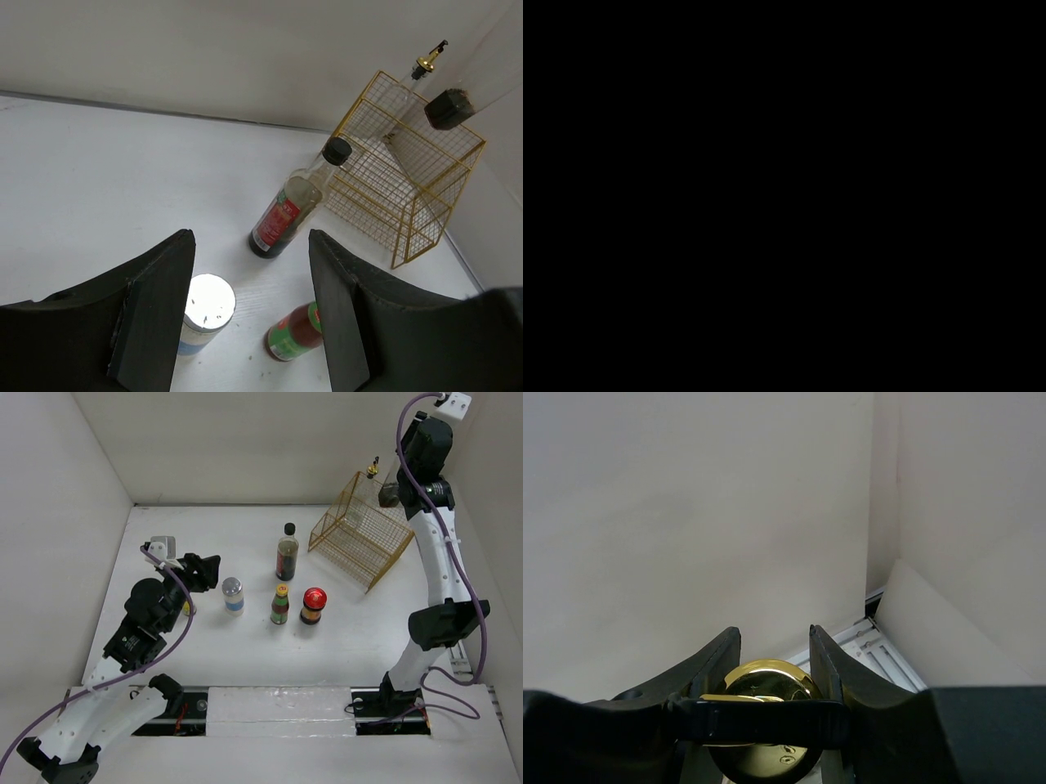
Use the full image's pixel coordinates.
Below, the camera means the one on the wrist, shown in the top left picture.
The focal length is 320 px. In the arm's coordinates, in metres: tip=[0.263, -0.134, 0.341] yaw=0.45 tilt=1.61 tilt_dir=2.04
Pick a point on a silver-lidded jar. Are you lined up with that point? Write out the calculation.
Silver-lidded jar: at (208, 306)
Where the gripper would land if lowered straight down: (158, 383)
Offset right in the image ≈ 0.020 m
Offset up in the image ≈ 0.041 m
Image right, in the arm's axes = (cos(yaw), sin(yaw)) = (cos(0.45), sin(0.45)) = (0.900, 0.435)
Image up, in the arm's axes = (-sin(yaw), cos(yaw)) = (-0.435, 0.900)
Move = offset right * image right + offset up * image up = 0.020 * (0.900, 0.435) + 0.041 * (-0.435, 0.900) = (0.000, 0.046) m
Goal = tip + move = (0.263, -0.134) + (0.000, 0.046) = (0.263, -0.088) m
Distance to move = sqrt(0.000^2 + 0.046^2) = 0.046 m
Lined up (within 0.02 m)? 0.046 >= 0.02, so no
